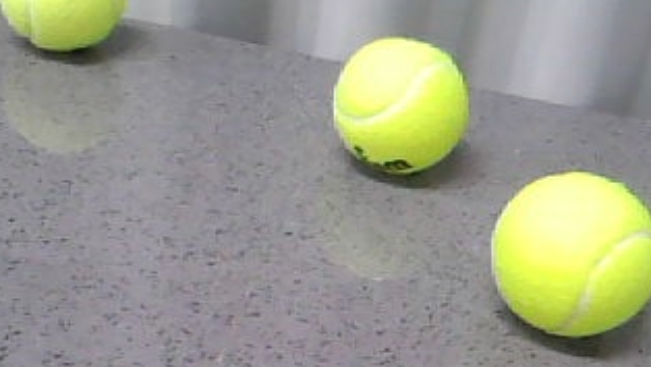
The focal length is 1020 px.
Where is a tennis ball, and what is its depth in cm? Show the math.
Location: (577, 251)
Edge pixels: (576, 173), (576, 336)
Size in pixels = 336 - 173 = 163 px
True size ≈ 6.5 cm
Depth = focal length × true size / size in pixels = 1020 × 6.5 / 163 = 40.7 cm
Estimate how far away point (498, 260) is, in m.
0.418
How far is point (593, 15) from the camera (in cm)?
60.9
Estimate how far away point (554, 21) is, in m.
0.619
